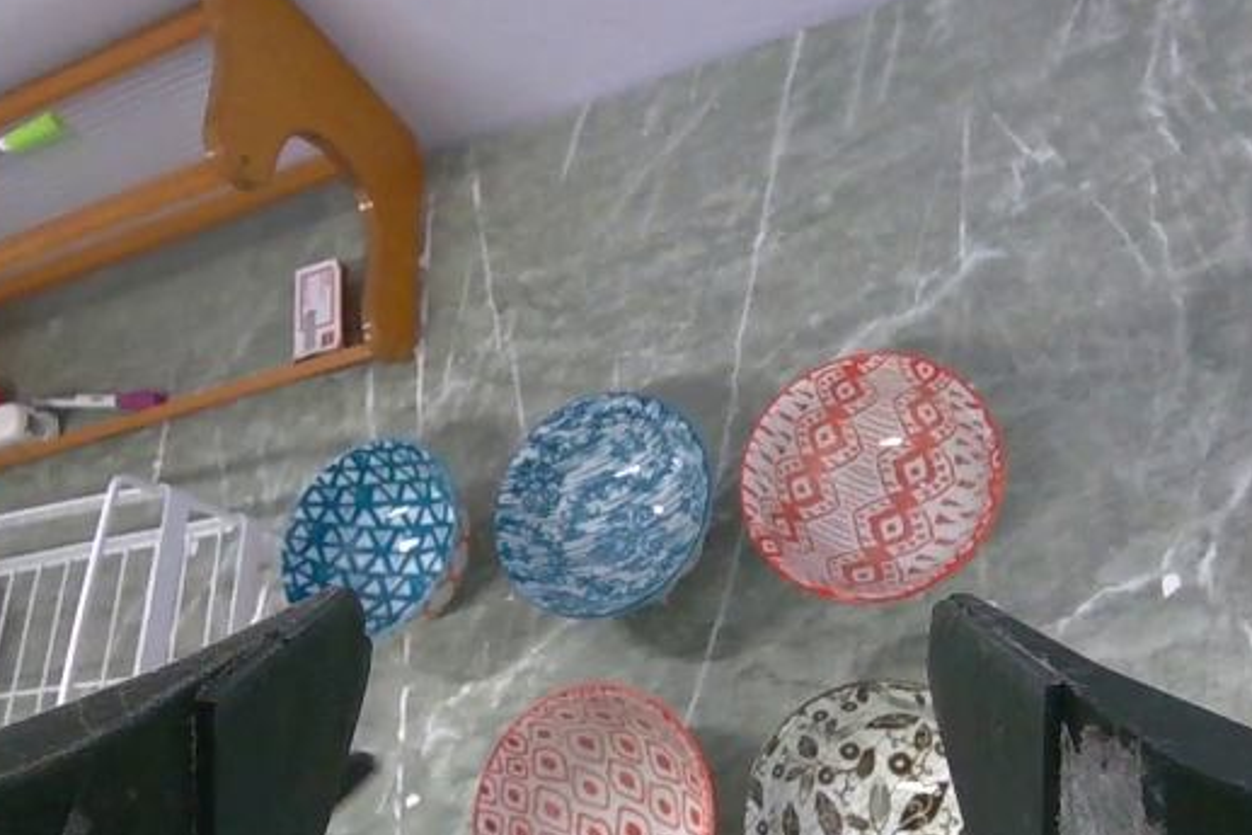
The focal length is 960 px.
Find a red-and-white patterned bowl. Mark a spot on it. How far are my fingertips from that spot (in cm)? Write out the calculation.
Where the fingertips would meet: pixel (661, 604), depth ≈ 14.9 cm
Red-and-white patterned bowl: pixel (596, 782), depth ≈ 47.1 cm
Ahead = object depth - fingertip depth = 47.1 - 14.9 = 32.2 cm
Right of the fingertips ≈ -3.9 cm
Down from the fingertips ≈ 12.5 cm
Total distance = sqrt(ahead^2 + right^2 + down^2) = sqrt(32.2^2 + (-3.9)^2 + 12.5^2) = 34.8 cm
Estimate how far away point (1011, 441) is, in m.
0.465
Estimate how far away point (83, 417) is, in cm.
72.6
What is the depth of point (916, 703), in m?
0.396
